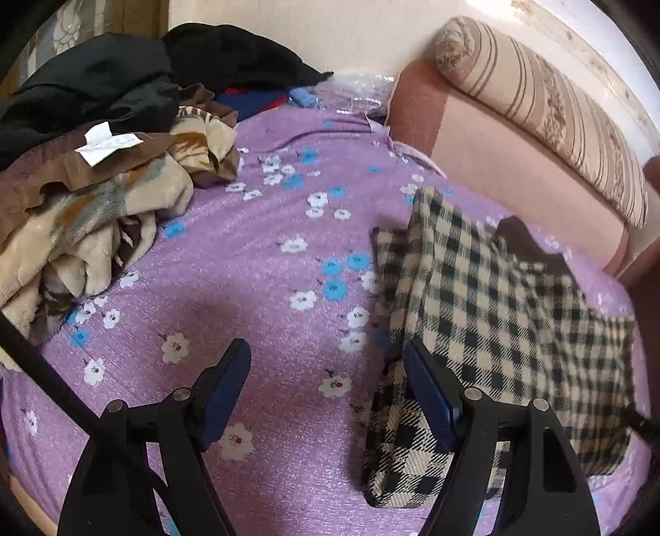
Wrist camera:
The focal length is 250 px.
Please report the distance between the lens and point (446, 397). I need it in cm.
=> Approximately 7.1 cm.
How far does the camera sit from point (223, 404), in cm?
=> It's roughly 7.7 cm from the lens.
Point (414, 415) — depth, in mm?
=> It's roughly 126 mm from the lens.
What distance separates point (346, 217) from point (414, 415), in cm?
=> Around 21.9 cm.
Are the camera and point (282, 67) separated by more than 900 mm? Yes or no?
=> no
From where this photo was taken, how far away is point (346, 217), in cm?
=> The camera is 28.5 cm from point (346, 217).
